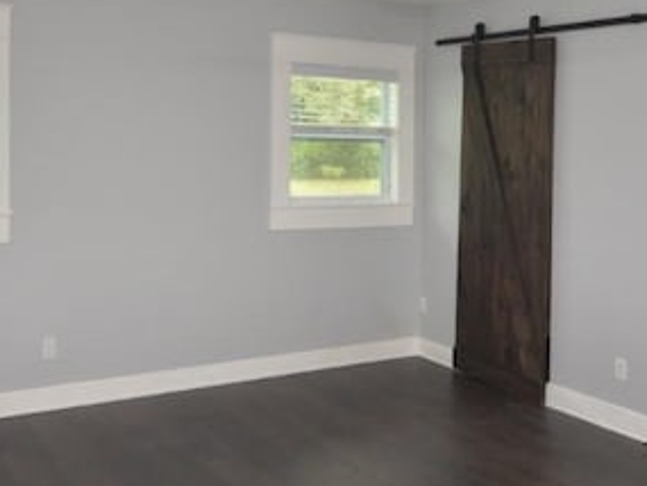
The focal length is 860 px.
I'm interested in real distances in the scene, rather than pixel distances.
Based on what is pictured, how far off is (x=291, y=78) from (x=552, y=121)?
1.69 m

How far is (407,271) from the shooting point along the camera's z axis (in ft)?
20.2

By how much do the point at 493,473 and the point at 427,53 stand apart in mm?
3075

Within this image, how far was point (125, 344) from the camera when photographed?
518 centimetres

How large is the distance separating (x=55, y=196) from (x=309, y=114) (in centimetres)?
174

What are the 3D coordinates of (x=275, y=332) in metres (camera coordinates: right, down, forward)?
(-0.31, 0.58, 5.67)

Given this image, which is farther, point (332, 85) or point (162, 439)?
point (332, 85)

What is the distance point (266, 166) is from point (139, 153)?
83 cm

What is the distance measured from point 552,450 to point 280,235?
2182 mm

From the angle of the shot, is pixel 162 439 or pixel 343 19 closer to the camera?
pixel 162 439

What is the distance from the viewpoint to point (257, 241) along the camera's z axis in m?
5.53

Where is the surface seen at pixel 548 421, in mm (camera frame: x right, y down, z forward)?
(1266, 998, 4874)

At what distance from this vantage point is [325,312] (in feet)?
19.2

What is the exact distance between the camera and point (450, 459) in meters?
4.27

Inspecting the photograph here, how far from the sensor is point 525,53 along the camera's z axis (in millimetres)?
5124

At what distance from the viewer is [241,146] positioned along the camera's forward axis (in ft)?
17.8

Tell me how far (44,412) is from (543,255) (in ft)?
9.88

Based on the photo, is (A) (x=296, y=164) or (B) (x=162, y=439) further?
(A) (x=296, y=164)

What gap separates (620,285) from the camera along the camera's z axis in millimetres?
4674

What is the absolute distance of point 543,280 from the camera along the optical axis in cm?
513

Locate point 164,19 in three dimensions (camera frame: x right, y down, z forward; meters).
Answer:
(-0.94, -1.33, 5.10)
